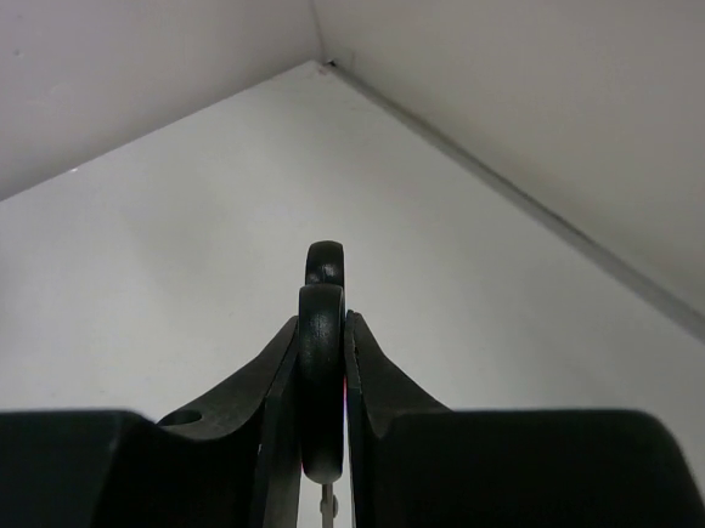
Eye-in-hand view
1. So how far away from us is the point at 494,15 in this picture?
about 46.9 cm
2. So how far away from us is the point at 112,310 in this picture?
about 54.8 cm
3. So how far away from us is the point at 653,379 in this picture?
about 39.3 cm
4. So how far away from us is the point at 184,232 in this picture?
about 61.5 cm
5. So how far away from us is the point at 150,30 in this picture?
about 74.0 cm
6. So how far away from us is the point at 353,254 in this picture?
about 54.0 cm
